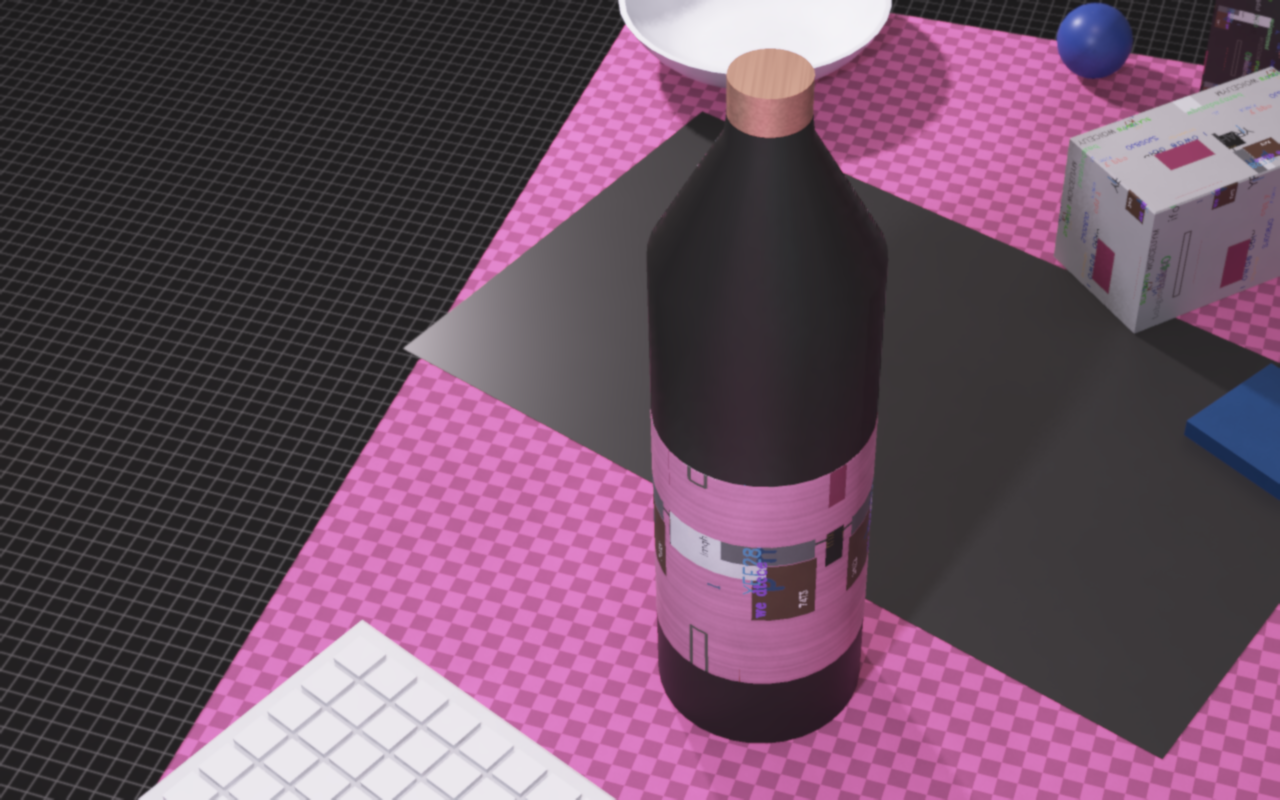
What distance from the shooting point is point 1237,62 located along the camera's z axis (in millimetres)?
1215

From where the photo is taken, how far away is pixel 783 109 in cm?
73.6

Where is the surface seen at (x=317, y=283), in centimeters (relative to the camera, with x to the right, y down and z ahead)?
(-37.8, -13.7, 256.8)

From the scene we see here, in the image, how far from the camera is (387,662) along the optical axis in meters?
0.940

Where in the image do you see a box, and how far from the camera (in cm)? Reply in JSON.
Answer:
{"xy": [1176, 202], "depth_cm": 105.8}

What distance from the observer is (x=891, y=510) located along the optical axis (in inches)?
40.20

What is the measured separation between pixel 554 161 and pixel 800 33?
0.184m

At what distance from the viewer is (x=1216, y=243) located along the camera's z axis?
109.1 cm

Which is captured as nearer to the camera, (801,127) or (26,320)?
(801,127)

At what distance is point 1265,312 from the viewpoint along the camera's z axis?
1.116m

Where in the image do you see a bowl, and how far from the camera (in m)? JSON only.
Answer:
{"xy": [749, 25], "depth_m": 1.309}

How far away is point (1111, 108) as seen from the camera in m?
1.246

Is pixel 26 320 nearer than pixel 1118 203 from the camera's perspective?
No

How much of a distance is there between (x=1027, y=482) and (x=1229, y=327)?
0.518ft

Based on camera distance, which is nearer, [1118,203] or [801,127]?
[801,127]

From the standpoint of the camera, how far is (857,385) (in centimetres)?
80.2

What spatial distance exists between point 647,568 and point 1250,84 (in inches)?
16.24

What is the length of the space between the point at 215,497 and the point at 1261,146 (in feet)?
4.796

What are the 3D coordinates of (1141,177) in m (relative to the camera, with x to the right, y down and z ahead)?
(0.246, -0.109, 1.072)
